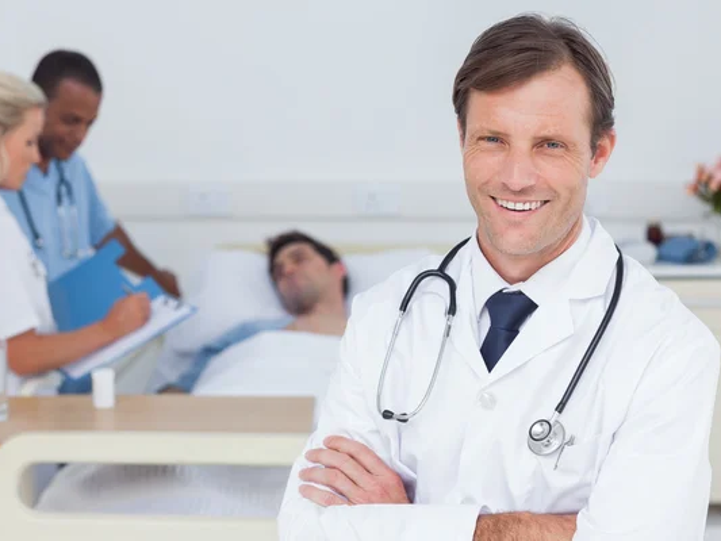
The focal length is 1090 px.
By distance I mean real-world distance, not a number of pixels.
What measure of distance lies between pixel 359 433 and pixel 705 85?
2.50 metres

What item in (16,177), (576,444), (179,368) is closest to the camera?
(576,444)

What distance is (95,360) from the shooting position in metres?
2.62

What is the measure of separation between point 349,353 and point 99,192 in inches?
86.1

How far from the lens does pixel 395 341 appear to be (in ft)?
4.80

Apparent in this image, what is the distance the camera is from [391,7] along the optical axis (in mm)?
3513

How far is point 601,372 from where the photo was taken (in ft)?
4.39

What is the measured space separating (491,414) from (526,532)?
15 centimetres

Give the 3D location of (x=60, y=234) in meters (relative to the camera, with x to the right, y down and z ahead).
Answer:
(-0.84, -0.10, 3.04)

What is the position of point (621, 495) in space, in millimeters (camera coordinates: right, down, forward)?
(296, 255, 1243)

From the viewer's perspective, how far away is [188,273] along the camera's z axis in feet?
11.8

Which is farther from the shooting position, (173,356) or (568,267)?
(173,356)

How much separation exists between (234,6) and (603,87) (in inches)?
92.9

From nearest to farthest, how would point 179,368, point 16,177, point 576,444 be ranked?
point 576,444
point 16,177
point 179,368

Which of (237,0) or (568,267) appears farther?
(237,0)

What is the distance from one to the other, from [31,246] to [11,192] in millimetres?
157

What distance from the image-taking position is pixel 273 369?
266cm

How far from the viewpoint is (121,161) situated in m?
3.56

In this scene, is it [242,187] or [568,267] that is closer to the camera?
[568,267]

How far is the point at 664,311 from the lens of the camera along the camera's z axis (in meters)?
1.34

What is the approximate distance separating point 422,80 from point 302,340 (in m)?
1.13

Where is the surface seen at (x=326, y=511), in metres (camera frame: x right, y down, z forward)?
(-0.04, 0.31, 1.39)

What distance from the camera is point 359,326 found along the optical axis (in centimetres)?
150
